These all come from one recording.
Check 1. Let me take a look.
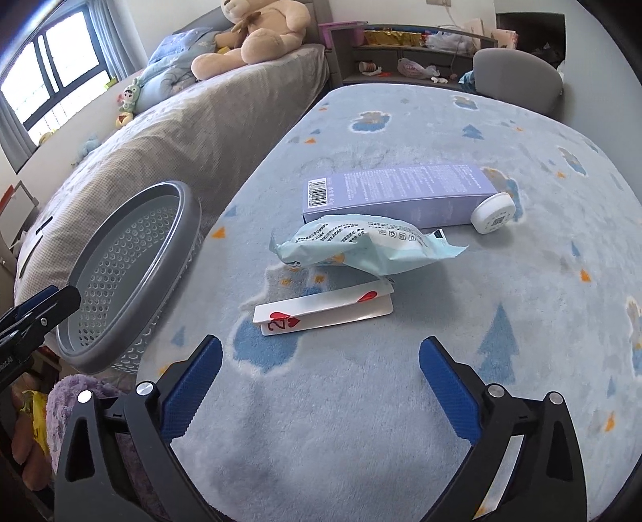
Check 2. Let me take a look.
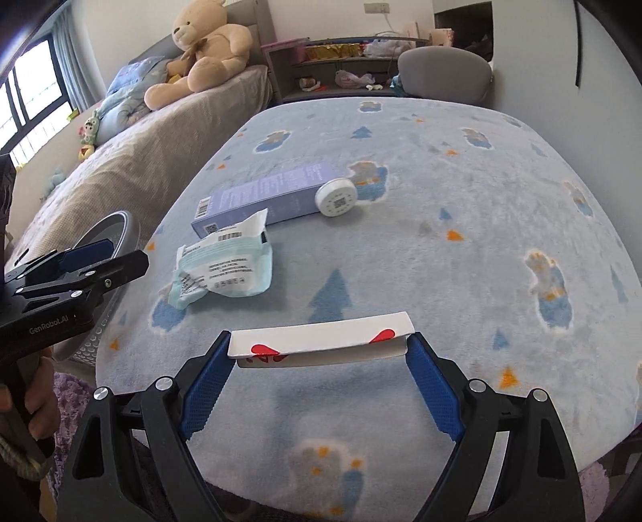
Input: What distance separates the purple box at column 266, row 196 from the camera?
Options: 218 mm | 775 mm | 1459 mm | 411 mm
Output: 218 mm
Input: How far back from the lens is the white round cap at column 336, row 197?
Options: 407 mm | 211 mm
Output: 211 mm
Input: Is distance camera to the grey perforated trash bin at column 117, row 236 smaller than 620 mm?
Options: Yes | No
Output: Yes
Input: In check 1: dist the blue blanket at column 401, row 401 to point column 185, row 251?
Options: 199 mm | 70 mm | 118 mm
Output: 199 mm
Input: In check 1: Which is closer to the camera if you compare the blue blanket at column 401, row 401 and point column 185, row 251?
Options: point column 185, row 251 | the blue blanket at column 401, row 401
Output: the blue blanket at column 401, row 401
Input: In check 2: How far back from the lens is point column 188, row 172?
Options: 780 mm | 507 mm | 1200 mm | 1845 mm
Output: 780 mm
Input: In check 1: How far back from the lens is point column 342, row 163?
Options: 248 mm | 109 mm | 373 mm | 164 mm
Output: 248 mm
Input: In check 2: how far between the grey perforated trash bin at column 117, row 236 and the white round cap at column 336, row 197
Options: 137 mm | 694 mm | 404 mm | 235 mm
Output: 404 mm
